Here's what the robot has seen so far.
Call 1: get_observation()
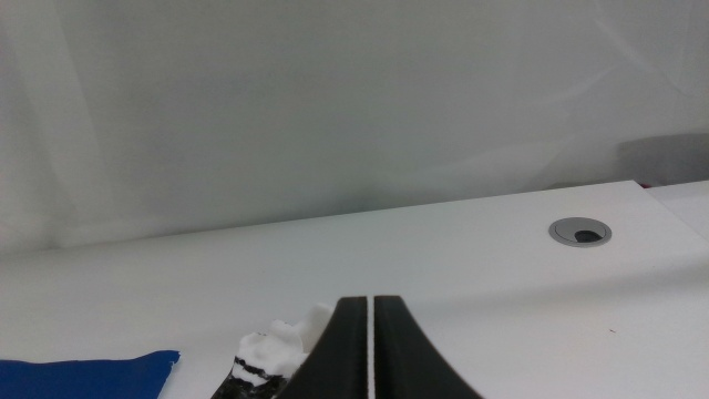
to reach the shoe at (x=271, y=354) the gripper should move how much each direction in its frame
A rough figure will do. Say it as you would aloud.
fifty-three millimetres to the left, one hundred nine millimetres down and one hundred thirty-nine millimetres forward
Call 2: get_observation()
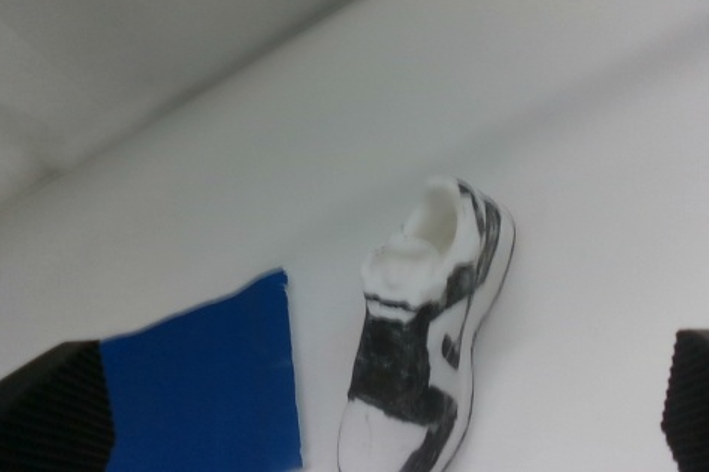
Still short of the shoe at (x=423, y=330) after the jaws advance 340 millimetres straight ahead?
no
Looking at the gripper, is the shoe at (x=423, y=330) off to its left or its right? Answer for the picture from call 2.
right
